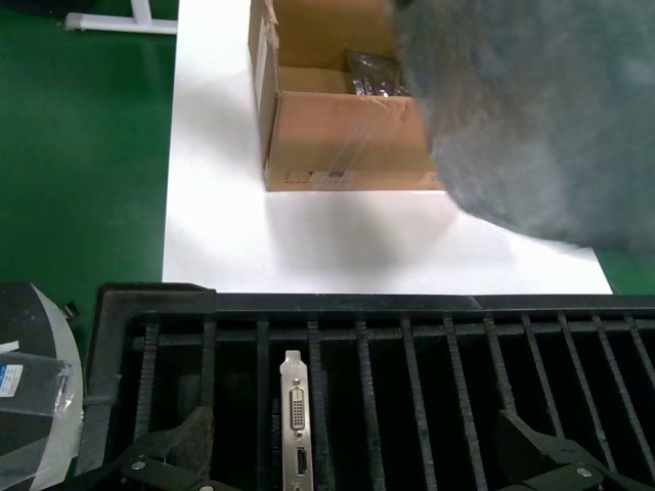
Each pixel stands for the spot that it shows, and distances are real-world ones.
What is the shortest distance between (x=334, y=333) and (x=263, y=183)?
273 mm

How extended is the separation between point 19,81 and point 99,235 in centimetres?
69.1

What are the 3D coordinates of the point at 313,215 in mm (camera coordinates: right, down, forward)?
(-20, -42, 510)

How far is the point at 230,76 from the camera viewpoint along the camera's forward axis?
1.945ft

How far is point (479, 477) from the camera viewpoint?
289 millimetres

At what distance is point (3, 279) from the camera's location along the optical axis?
3.522ft

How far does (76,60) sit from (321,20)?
4.385 ft

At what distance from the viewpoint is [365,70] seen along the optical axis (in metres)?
0.599

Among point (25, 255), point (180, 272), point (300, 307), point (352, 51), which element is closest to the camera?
point (300, 307)

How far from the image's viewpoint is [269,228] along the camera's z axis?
49.0cm

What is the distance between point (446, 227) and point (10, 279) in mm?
1162

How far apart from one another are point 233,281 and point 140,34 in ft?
5.148

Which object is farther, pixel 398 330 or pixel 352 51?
pixel 352 51

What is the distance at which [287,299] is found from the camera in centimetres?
29.1

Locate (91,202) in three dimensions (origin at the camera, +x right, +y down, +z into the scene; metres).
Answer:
(-0.733, -0.142, 1.225)

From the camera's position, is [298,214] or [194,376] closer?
[194,376]

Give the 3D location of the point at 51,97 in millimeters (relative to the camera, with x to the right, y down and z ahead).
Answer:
(-958, -519, 1366)

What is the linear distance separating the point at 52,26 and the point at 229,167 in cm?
153.6

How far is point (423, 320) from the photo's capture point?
12.97 inches

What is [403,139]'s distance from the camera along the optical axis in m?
0.449

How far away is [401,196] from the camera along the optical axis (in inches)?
21.66

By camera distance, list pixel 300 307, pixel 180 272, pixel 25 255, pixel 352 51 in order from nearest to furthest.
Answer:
pixel 300 307 < pixel 180 272 < pixel 352 51 < pixel 25 255

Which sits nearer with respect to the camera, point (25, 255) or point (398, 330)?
point (398, 330)
